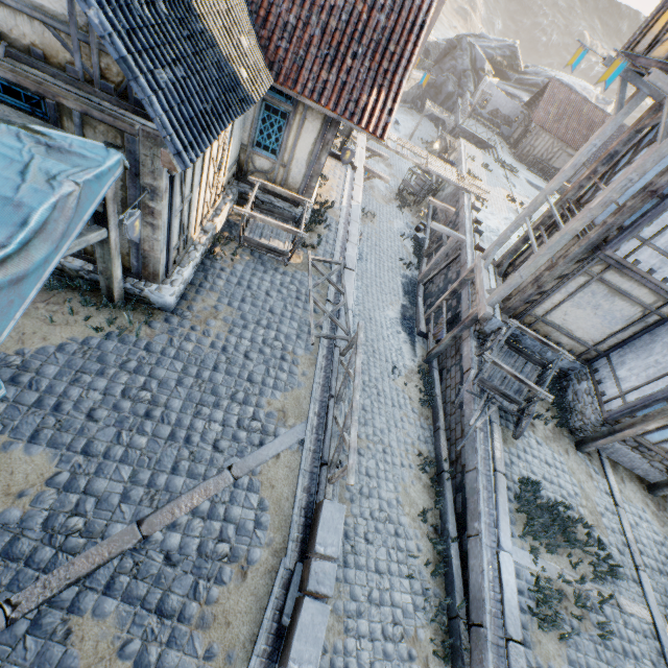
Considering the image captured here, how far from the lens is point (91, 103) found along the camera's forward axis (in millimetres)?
4504

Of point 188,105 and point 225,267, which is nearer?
point 188,105

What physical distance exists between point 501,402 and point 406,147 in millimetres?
16452

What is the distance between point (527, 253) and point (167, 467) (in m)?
12.2

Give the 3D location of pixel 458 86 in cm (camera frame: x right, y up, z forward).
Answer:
(1516, 3013, 4059)

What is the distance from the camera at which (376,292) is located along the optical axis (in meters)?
15.6

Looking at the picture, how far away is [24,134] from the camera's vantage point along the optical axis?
4.05 m

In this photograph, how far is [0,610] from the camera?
382 cm

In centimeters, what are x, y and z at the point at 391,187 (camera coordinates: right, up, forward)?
(421, 1066, 2428)

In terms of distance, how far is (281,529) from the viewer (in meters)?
5.45

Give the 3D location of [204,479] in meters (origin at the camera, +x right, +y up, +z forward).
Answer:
(-2.11, -2.37, 5.43)

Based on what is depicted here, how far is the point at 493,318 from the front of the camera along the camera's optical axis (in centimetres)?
1038

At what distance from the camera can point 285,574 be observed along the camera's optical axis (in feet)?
16.7

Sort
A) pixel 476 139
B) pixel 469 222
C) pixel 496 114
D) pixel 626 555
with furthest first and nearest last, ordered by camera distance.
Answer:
pixel 496 114
pixel 476 139
pixel 469 222
pixel 626 555

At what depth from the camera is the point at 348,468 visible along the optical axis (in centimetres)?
531

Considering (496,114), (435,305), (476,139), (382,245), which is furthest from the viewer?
(496,114)

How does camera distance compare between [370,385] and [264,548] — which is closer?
[264,548]

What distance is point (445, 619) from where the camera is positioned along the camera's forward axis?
654 centimetres

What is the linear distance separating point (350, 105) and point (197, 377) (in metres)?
7.44

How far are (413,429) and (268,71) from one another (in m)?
10.1

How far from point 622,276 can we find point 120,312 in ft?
39.1

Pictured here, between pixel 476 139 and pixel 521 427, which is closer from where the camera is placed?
pixel 521 427

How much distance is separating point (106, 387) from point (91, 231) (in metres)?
2.55
